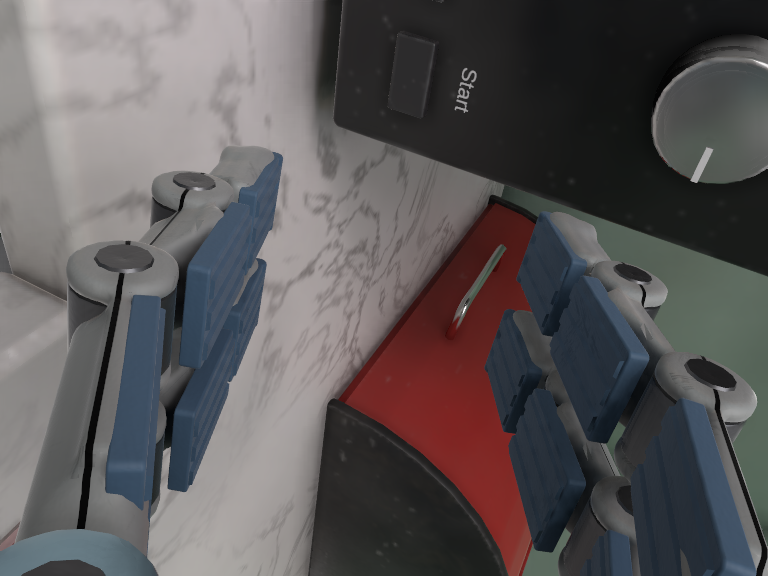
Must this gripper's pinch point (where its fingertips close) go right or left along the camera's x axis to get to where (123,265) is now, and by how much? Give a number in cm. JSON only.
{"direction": "left", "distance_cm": 3.8}

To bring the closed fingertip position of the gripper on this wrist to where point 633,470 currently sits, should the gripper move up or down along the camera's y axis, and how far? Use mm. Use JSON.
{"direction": "down", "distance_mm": 26}

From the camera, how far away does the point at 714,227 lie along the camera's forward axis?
0.758ft

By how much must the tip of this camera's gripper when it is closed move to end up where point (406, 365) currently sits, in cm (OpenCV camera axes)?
(1.6, 5.9, 38.2)

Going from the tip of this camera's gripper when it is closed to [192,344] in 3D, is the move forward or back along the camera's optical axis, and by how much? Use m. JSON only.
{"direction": "back", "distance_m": 0.046}

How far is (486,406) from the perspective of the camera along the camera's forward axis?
1.776ft

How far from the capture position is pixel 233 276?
0.12m

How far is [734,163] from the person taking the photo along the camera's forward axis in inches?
7.73

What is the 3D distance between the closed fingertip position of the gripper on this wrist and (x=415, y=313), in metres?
0.43

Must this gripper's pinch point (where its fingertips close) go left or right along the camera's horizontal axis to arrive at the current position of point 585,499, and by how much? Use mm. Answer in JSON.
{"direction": "right", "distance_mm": 37}

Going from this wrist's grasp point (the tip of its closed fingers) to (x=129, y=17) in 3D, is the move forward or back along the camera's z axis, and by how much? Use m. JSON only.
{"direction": "forward", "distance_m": 0.030}

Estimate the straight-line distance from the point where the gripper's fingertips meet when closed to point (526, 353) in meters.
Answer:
0.03

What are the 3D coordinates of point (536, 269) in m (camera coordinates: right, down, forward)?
(0.035, -0.004, 0.151)

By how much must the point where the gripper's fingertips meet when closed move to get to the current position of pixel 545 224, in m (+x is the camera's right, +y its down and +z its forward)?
(0.036, -0.019, 0.004)

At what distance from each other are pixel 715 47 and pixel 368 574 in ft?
1.72

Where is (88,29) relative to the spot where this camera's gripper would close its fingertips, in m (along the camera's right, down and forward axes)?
(-0.078, -0.071, 0.020)

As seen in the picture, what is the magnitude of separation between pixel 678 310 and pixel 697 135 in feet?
2.20

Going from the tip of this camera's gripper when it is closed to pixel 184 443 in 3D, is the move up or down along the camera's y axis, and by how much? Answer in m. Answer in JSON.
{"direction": "down", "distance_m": 0.023}

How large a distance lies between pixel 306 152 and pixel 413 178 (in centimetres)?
17.4

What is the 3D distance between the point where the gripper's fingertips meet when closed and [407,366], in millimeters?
387
